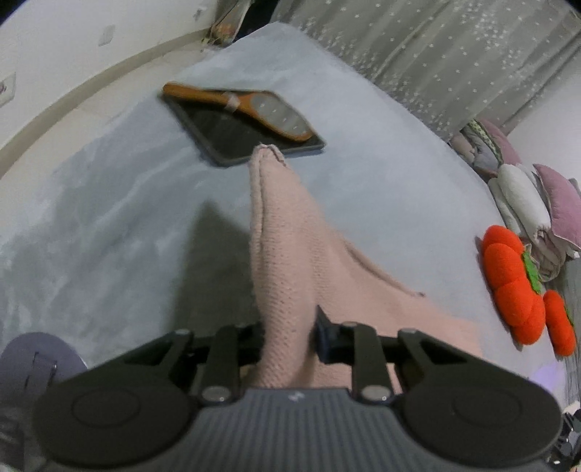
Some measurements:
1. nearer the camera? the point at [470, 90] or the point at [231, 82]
the point at [231, 82]
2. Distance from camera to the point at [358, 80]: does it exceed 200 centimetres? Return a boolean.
false
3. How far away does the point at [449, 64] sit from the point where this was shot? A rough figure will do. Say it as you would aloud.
one hundred fifty-three centimetres
